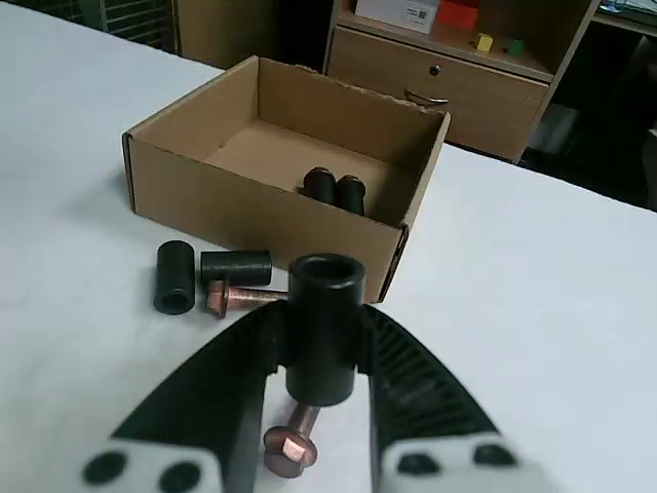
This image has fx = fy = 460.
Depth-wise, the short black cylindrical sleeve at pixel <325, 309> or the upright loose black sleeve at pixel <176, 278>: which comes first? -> The short black cylindrical sleeve
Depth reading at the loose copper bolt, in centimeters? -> Roughly 23 centimeters
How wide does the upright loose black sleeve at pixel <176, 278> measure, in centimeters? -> Roughly 2 centimeters
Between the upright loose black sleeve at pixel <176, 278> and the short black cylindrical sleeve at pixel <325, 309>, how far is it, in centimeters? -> Roughly 12 centimeters
